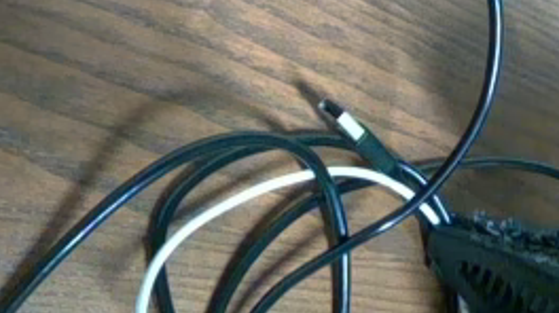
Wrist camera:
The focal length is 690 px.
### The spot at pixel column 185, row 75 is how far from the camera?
Roughly 22.0 cm.

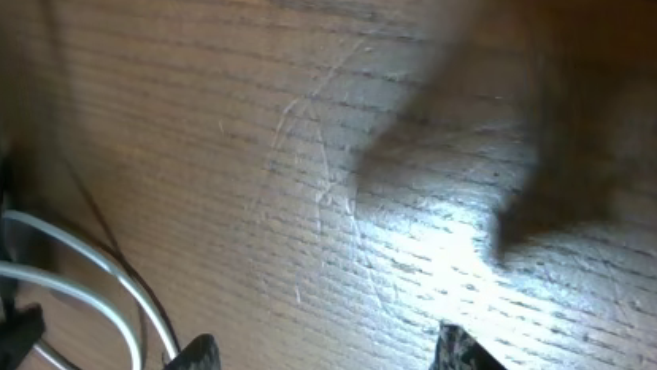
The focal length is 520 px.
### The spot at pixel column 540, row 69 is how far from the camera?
Roughly 8.7 cm.

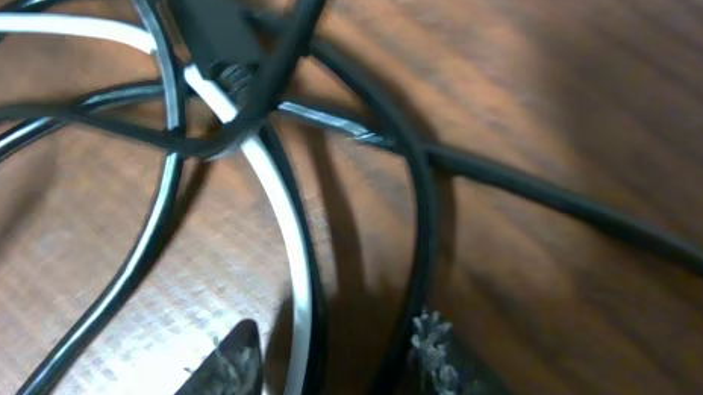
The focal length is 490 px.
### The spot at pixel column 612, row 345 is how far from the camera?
Roughly 9.8 cm.

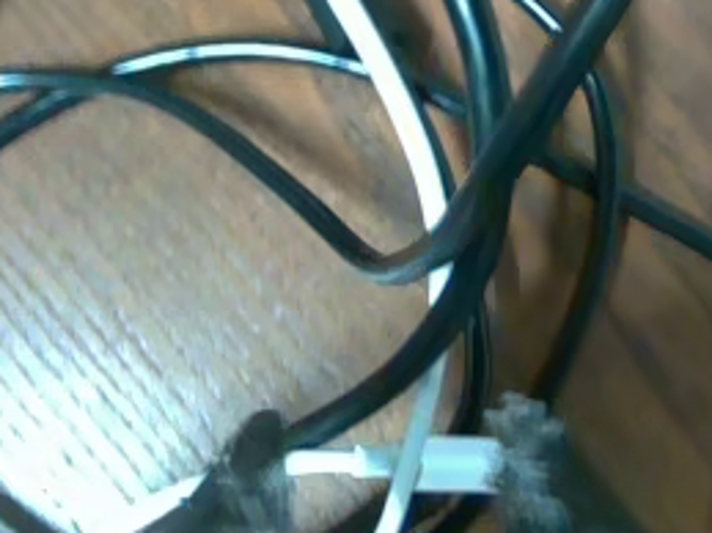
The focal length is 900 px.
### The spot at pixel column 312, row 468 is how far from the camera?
Roughly 15.4 cm.

